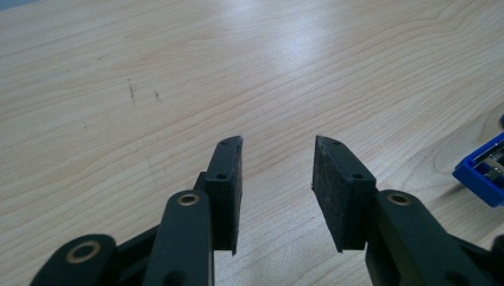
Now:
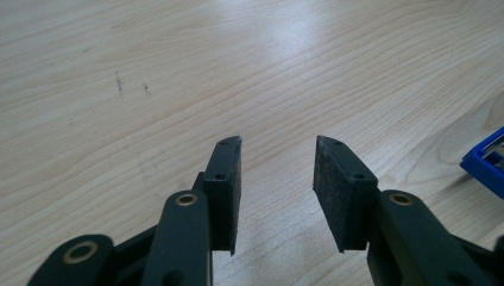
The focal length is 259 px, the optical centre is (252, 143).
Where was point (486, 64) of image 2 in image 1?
[481, 81]
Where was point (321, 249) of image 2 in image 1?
[321, 251]
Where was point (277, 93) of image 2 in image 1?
[282, 103]
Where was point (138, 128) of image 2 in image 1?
[149, 132]
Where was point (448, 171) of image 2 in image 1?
[443, 180]
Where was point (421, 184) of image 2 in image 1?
[417, 192]
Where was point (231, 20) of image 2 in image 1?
[239, 33]
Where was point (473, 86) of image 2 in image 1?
[468, 101]
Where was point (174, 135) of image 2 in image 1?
[183, 140]
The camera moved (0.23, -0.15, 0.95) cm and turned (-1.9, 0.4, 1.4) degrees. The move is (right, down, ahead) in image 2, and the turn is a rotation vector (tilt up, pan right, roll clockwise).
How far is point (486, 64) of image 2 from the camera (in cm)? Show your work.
Match in image 1: (481, 81)
Lens distortion: small
With the camera's turn undone = (481, 81) rotated by (1.9, -0.4, -1.4) degrees = (478, 67)
Parallax in x = 478 - 486 = -8 px, too small to triangulate
Depth by eye ≈ 19.6 cm
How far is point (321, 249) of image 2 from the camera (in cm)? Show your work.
Match in image 1: (321, 251)
Lens distortion: small
With the camera's turn undone = (321, 251) rotated by (1.9, -0.4, -1.4) degrees = (321, 239)
Parallax in y = 239 - 249 = -10 px
Pixels from centre = 239 - 143 = 96 px
Depth = (focal length * move down - pixels from centre * move ahead) / parallax = (259 * (-0.15) - 96 * 0.95) / (-10) = (-38.85 - 91.2) / (-10) = -130.05 / (-10) = 13.0 cm
